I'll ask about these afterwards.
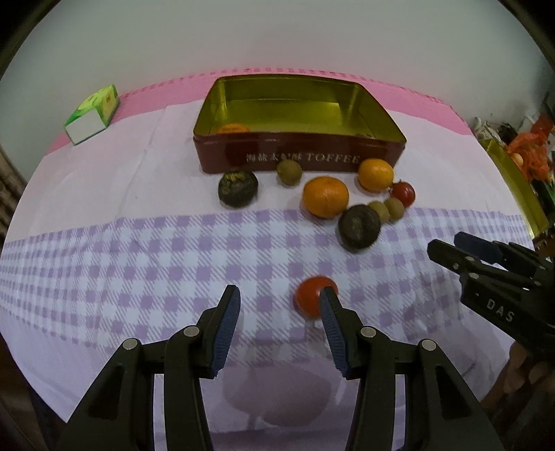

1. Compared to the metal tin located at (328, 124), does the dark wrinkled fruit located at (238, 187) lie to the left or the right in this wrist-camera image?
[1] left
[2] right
[1]
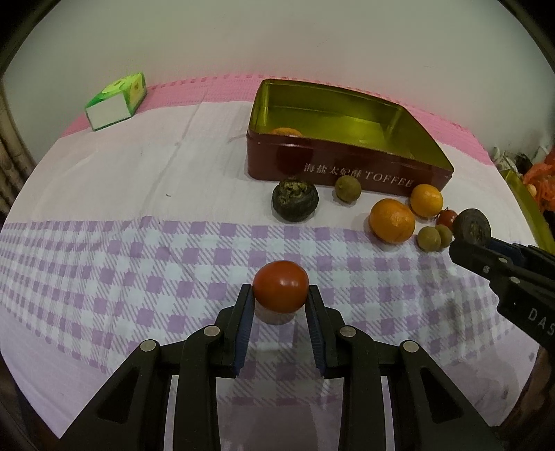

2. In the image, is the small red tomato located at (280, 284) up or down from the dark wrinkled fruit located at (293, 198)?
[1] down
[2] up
[1]
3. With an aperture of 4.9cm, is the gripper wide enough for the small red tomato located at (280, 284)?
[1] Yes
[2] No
[1]
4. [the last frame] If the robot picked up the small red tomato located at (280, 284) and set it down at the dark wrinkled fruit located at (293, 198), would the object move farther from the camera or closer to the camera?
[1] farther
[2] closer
[1]
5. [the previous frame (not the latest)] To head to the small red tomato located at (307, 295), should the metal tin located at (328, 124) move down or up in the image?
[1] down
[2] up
[1]
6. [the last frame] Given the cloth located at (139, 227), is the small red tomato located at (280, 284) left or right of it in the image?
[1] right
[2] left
[1]
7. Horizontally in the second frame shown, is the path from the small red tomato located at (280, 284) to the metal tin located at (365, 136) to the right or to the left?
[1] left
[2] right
[2]
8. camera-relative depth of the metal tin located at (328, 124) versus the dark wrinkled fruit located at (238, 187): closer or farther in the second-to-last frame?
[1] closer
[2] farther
[2]
